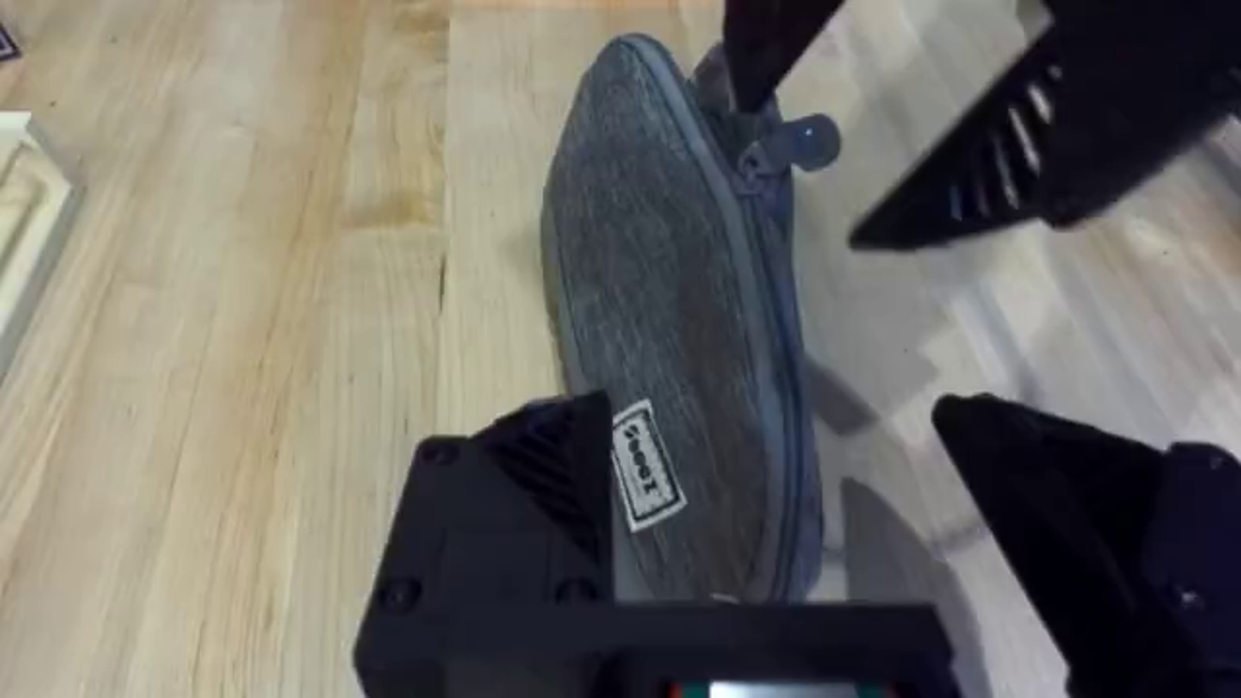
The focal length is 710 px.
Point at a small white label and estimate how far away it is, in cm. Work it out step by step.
Pixel: (652, 495)
Edge pixels: (621, 414), (660, 520)
Span in pixels = √((660 − 621)² + (520 − 414)²) = 113 px
Actual span ≈ 3.6 cm
Depth = focal length × actual span / span in pixels = 710 × 3.6 / 113 = 22.6 cm
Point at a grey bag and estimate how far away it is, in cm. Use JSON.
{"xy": [669, 181], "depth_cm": 23.0}
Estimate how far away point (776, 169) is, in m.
0.218
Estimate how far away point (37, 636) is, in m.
0.223
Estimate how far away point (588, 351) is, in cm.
25.3
